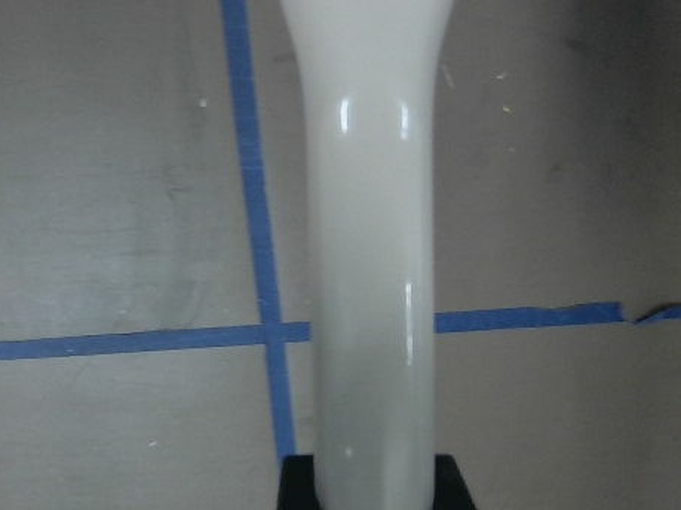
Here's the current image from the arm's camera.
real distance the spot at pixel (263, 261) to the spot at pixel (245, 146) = 5.1 cm.
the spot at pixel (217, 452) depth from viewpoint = 33.4 cm.
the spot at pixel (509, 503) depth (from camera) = 33.8 cm.
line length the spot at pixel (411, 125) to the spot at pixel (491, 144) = 17.0 cm.
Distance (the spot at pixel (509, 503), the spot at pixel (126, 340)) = 20.0 cm.
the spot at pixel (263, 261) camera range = 30.1 cm.
